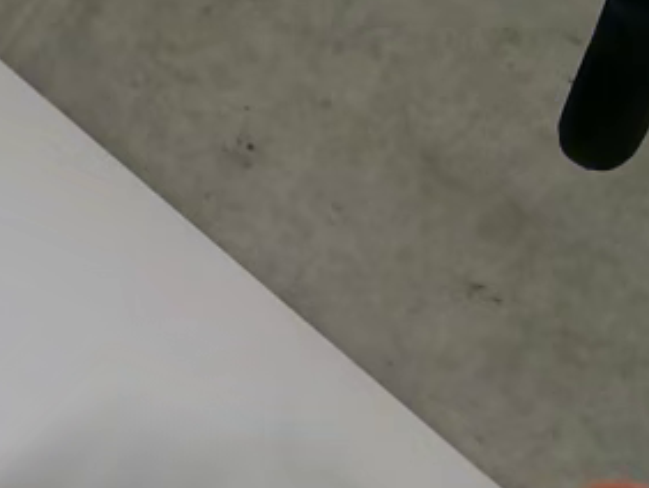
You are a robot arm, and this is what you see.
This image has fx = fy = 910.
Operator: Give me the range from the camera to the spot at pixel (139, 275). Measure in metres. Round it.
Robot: Around 0.57 metres.
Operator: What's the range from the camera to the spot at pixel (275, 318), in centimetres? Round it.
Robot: Around 67 centimetres.
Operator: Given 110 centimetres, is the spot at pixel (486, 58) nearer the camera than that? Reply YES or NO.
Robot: YES.
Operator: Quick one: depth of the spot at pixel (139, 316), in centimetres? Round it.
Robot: Around 53 centimetres.
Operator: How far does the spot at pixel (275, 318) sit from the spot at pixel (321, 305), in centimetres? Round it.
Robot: Around 5 centimetres.
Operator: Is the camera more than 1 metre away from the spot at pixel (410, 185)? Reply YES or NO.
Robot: NO.
